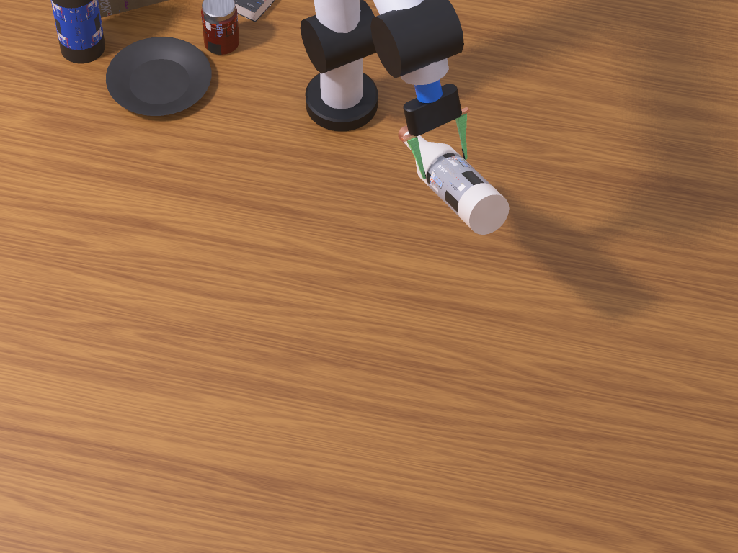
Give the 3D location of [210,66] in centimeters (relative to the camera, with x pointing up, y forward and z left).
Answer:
(40.7, 363.1, 30.8)

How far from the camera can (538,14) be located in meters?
3.743

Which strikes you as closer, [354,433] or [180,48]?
[354,433]

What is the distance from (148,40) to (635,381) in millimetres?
1182

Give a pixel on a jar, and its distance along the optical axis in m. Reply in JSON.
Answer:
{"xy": [220, 26], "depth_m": 3.604}

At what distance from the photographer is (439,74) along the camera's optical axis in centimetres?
305.1

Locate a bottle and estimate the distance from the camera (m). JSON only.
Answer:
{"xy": [460, 186], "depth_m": 3.121}

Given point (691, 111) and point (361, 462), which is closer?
point (361, 462)

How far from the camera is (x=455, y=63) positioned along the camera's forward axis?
366.6 centimetres

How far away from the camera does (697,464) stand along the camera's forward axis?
3.145m

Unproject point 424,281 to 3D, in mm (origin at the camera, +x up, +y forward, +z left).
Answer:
(-10, 3361, -100)

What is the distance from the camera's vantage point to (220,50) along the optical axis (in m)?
3.658

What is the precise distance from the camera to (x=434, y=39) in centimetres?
299.4

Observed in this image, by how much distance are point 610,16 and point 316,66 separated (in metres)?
0.656

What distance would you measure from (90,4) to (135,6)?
0.200 metres

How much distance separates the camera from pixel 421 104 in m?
3.102

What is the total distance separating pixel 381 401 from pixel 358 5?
2.379 feet

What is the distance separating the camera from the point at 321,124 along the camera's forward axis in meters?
3.559

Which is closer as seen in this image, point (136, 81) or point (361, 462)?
point (361, 462)
